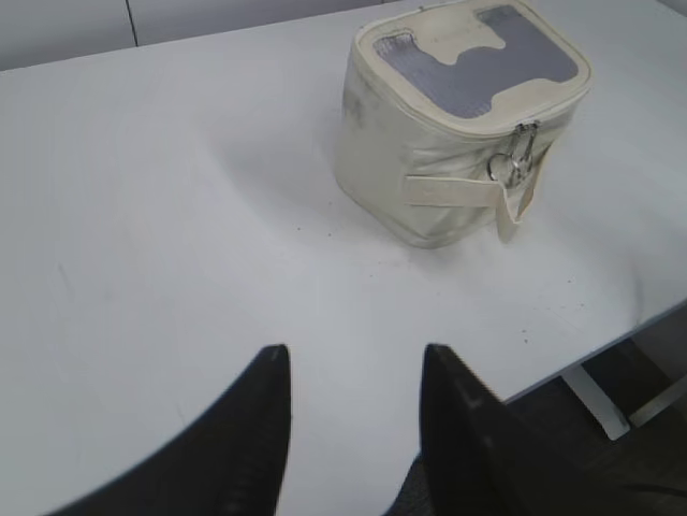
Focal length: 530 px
- Camera-to-spot at pixel column 16, row 477 range? Roughly is fine. Don't use digits.
- thirty-two centimetres
- Could you check if the spot at pixel column 539, row 266 is closer to the camera than 100 centimetres?
- yes
- What's the z-distance of the spot at pixel column 443, row 335 from the camera? Roughly is fine. Don't use digits.
- forty-two centimetres
- depth check: the spot at pixel column 478, row 238 vs the spot at pixel column 105, row 45, which is farther
- the spot at pixel column 105, row 45
- Could you check which is nearer to the camera, the spot at pixel column 559, row 127 or the spot at pixel column 660, row 458?
- the spot at pixel column 559, row 127
- How much is the distance from the spot at pixel column 539, row 266 to the spot at pixel column 478, row 238? Roughly is fine. Don't use digits.
- six centimetres
